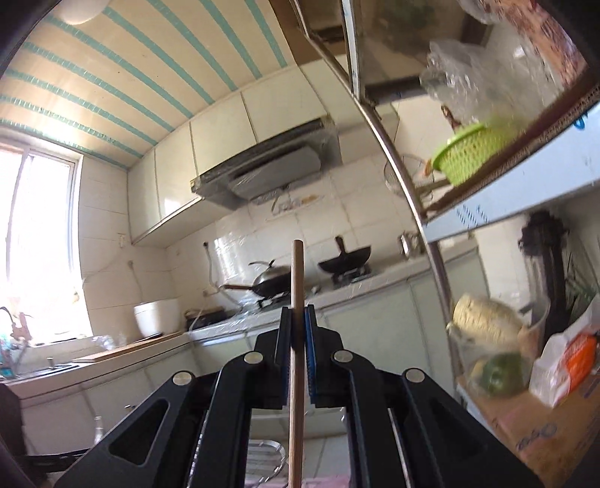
> Depth check: which is nearer the camera, the upright wooden chopstick or the point at [163, 181]? Answer in JSON.
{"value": "upright wooden chopstick"}
